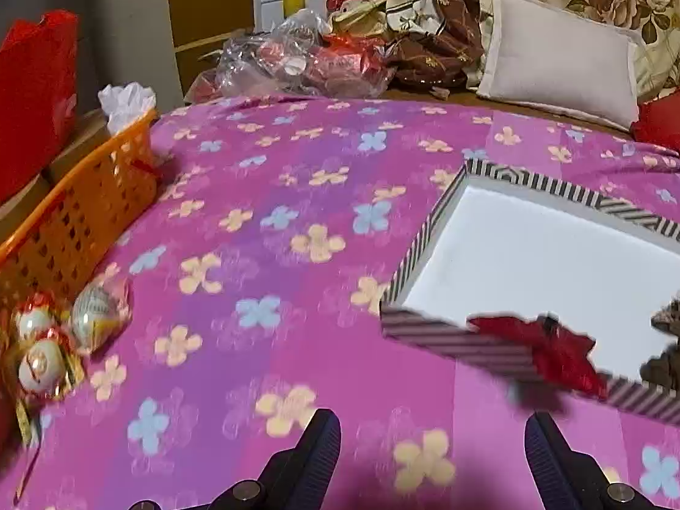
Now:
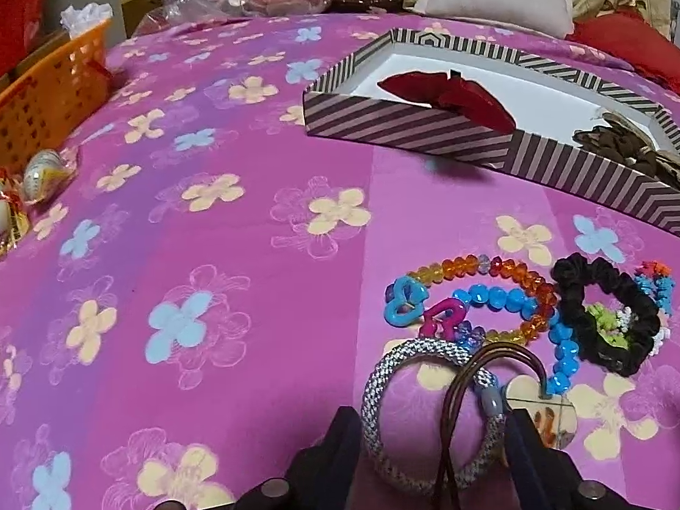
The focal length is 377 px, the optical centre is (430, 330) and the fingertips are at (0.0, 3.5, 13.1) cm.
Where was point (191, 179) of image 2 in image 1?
[263, 382]
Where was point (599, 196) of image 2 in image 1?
[670, 419]
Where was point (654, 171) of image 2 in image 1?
out of view
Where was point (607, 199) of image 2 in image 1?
[677, 421]
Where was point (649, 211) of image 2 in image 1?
out of view
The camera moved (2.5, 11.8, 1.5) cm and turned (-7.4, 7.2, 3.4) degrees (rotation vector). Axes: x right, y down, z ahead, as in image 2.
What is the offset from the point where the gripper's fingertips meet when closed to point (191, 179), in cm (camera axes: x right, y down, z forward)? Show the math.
Match in image 1: (263, 382)
Lens distortion: too large to triangulate
Depth by eye ≈ 20.7 cm
Right of the camera ≈ -16.5 cm
Down from the camera ≈ -10.4 cm
From the fingertips = (right, down, depth) - fingertips = (-16.5, -10.4, 20.7) - (0.0, 3.5, 13.1) = (-16.5, -13.9, 7.6) cm
Would closing now pinch that exact spot? no
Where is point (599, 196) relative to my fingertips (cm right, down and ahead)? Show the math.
Match in image 1: (670, 419)
Lens distortion: too large to triangulate
Depth by eye ≈ 23.6 cm
Right of the camera ≈ 11.9 cm
Down from the camera ≈ -9.4 cm
From the fingertips = (right, down, depth) - fingertips = (11.9, -9.4, 23.6) - (0.0, 3.5, 13.1) = (11.9, -12.9, 10.5) cm
Would closing now pinch that exact spot? no
